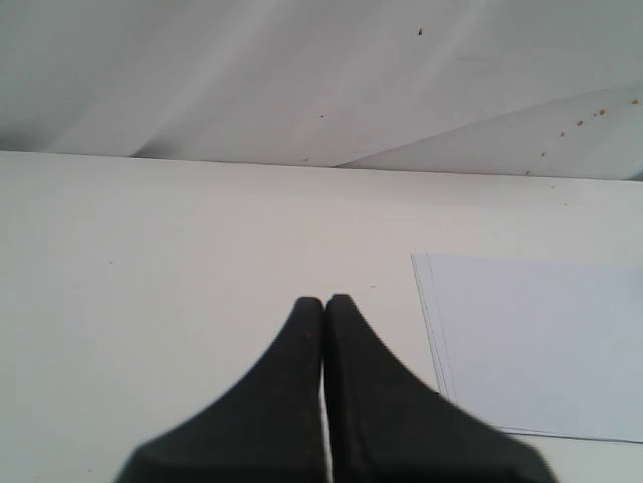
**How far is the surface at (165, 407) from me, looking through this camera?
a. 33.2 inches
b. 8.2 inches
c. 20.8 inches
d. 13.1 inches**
d

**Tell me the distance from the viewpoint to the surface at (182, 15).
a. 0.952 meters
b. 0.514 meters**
b

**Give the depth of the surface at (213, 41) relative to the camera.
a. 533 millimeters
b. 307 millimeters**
a

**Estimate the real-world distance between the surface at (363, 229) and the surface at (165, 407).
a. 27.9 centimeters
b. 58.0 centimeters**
a

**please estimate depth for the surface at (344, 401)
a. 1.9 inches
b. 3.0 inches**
b

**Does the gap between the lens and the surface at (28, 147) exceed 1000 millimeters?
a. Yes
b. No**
b

